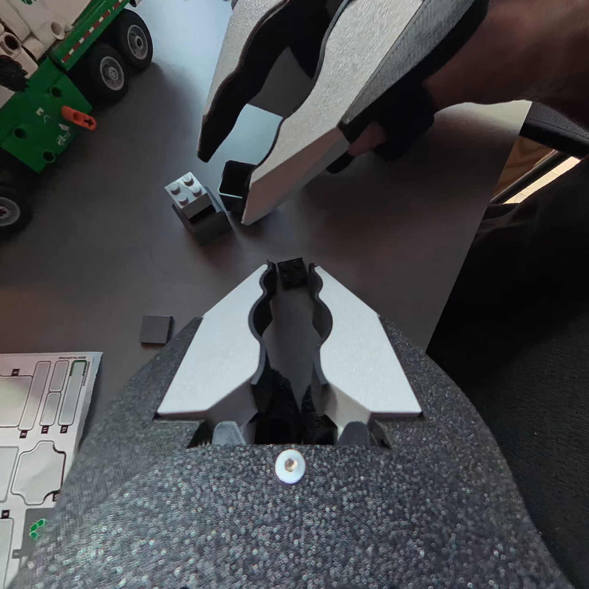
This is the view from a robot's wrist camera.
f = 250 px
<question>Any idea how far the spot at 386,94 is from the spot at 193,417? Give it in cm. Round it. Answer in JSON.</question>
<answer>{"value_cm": 12}</answer>
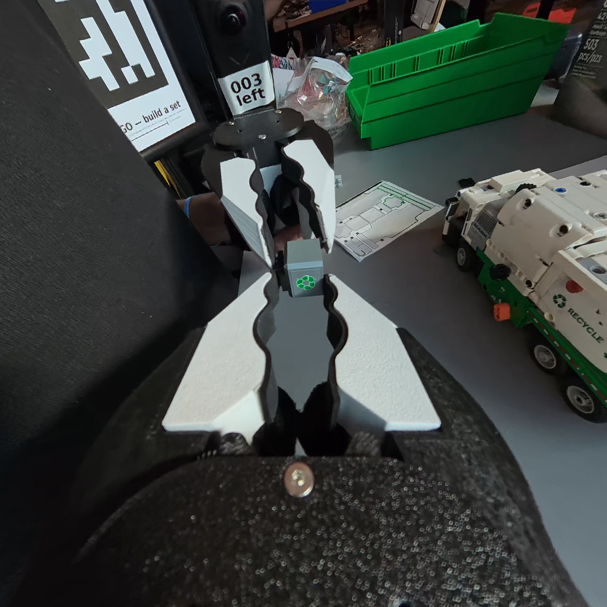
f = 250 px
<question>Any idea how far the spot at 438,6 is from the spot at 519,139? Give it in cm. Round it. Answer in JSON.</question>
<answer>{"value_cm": 75}</answer>
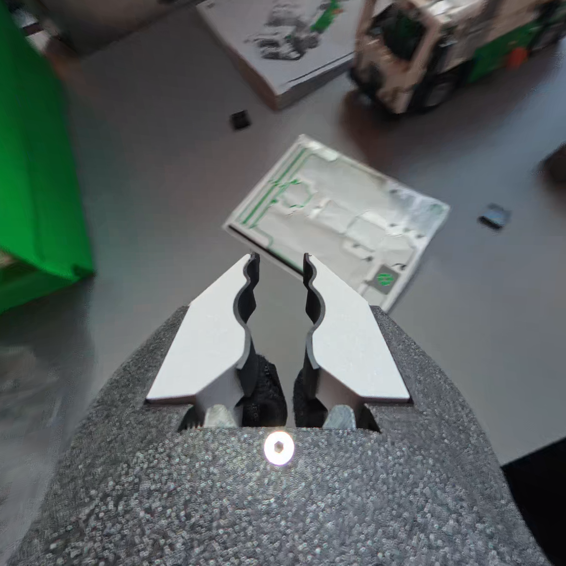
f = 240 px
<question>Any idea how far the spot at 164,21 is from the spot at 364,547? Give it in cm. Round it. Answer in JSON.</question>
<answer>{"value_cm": 45}</answer>
